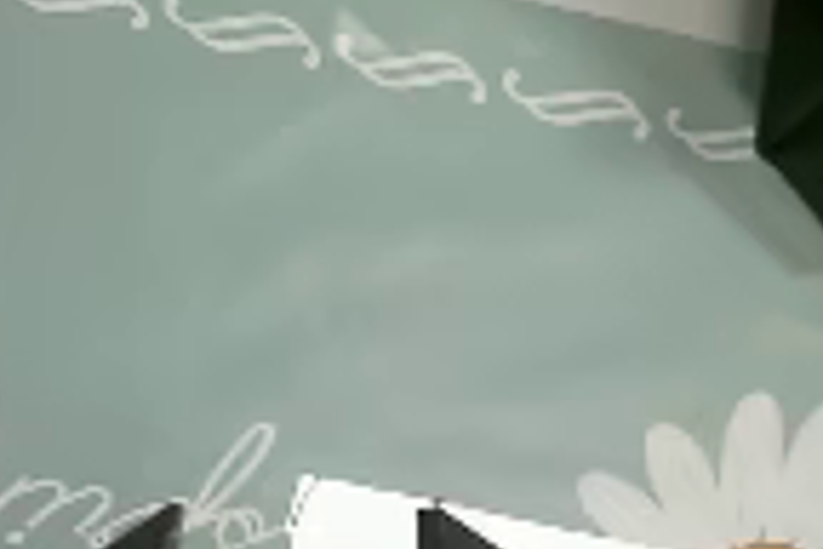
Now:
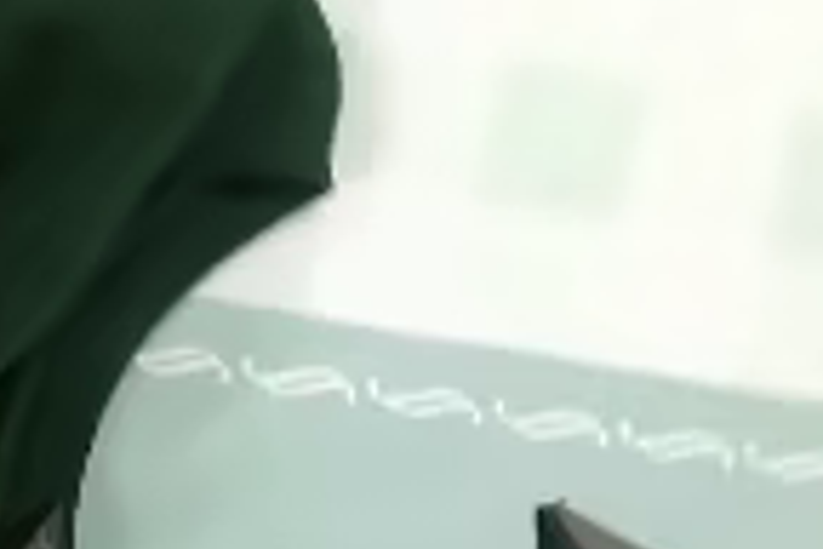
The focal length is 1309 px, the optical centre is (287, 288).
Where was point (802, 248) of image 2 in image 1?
out of view
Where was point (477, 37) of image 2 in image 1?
out of view
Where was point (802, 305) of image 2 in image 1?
out of view
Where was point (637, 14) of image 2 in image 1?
out of view
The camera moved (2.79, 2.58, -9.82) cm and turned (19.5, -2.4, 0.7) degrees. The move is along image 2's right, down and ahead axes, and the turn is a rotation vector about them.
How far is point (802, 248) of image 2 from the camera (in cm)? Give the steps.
In image 1: out of view, so can't triangulate
Estimated depth: about 37.8 cm
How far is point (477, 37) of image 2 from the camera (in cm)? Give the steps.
In image 1: out of view, so can't triangulate
Estimated depth: about 37.3 cm
